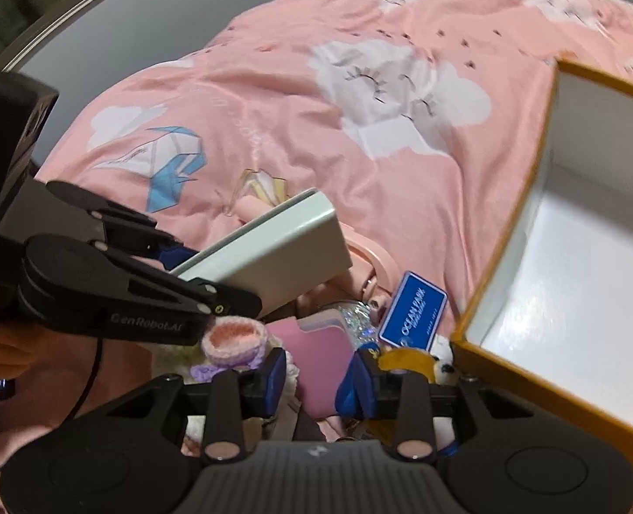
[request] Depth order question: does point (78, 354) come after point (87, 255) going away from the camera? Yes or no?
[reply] Yes.
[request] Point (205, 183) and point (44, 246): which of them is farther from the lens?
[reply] Point (205, 183) sits farther back.
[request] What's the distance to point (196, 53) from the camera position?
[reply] Point (196, 53) sits about 61.2 cm away.
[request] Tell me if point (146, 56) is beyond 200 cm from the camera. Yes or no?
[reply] No.
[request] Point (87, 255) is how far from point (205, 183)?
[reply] Estimated: 22.2 cm.
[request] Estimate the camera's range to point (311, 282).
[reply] About 21.9 cm.
